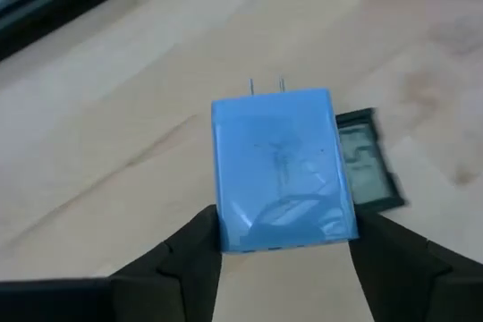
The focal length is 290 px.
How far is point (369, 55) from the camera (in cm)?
20.1
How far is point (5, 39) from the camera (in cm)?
19.5
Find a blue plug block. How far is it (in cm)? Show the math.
Pixel: (281, 170)
Opposite edges: (273, 93), (290, 247)
Size in the image = √((290 − 273)² + (247 − 93)²) = 155 px
Real size ≈ 5.3 cm
Distance from the camera = focal length × real size / size in the image = 290 × 5.3 / 155 = 9.9 cm
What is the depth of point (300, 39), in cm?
20.4
